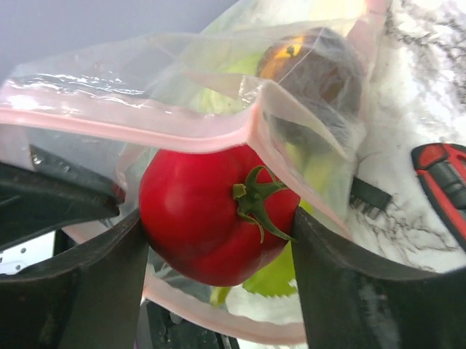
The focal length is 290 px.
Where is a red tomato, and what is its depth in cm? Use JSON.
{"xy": [194, 227], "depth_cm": 10.8}
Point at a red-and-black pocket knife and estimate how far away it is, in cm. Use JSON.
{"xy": [439, 163], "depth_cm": 19.8}
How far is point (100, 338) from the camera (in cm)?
8.2
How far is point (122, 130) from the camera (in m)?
0.074
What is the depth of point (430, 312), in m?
0.045
